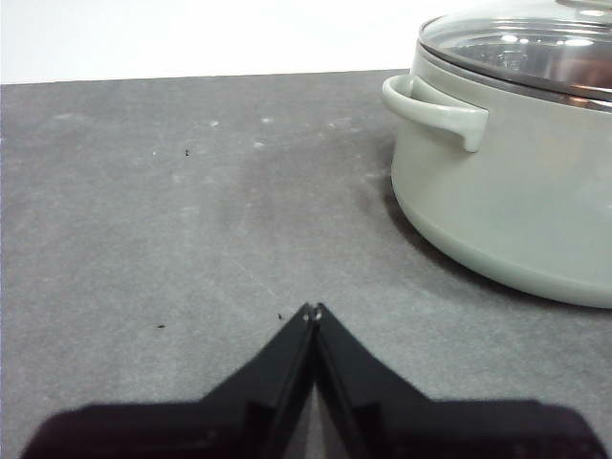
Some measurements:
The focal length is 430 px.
depth to the point at [241, 166] = 43.9 centimeters
depth to the point at [218, 32] = 66.0 centimeters
depth to the point at [224, 347] = 25.5 centimeters
depth to the point at [570, 189] = 22.2 centimeters
depth to the point at [87, 401] = 22.5 centimeters
depth to the point at [61, 337] = 25.9 centimeters
